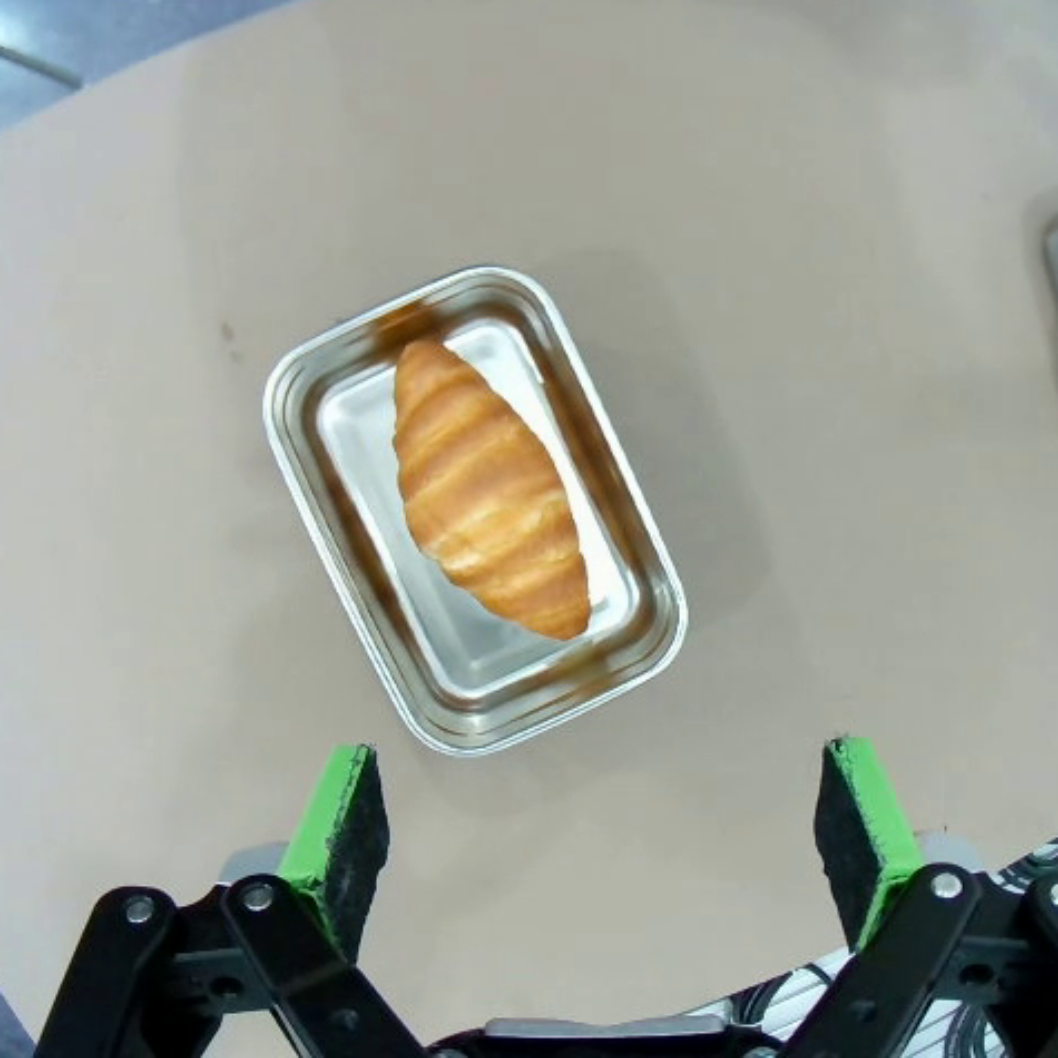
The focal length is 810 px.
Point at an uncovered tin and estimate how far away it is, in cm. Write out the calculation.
Location: (611, 624)
Opposite edges: (382, 307), (569, 719)
Apparent size = sqrt((569 - 382)^2 + (719 - 307)^2) = 452 px
Actual size ≈ 20.3 cm
Distance from the camera = focal length * actual size / apparent size = 810 * 20.3 / 452 = 36.4 cm
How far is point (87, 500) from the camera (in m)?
0.352
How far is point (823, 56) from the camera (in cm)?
37.0
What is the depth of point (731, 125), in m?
0.368
